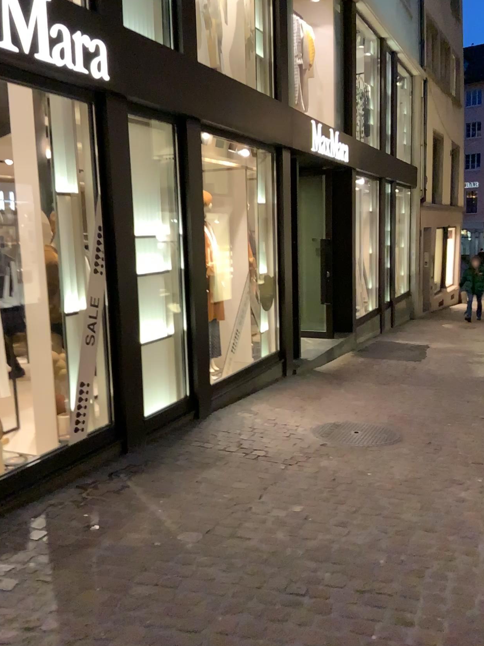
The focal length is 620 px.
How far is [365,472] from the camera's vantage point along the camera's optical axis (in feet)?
13.2

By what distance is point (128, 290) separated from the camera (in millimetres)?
4403

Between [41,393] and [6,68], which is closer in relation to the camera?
[6,68]

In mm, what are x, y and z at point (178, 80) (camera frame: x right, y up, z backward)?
(-475, 1808, -4609)

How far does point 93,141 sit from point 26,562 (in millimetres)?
2663

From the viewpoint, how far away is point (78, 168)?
169 inches

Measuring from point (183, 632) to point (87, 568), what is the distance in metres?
0.67

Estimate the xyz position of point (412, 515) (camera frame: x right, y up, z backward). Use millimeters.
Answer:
(913, -1034, -3331)

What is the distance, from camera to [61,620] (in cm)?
244

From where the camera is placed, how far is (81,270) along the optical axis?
166 inches

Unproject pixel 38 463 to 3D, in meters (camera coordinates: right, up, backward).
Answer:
(-1.21, -0.83, -3.74)

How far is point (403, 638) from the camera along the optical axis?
2.29 meters

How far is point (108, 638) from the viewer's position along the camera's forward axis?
7.64 ft

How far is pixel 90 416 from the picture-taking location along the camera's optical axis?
4161 mm

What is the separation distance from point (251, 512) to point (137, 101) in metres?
2.78

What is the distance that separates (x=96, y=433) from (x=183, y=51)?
2940 mm

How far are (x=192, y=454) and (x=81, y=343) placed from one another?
3.59 ft

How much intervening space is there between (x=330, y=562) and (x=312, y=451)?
1634mm

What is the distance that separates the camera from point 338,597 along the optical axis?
101 inches
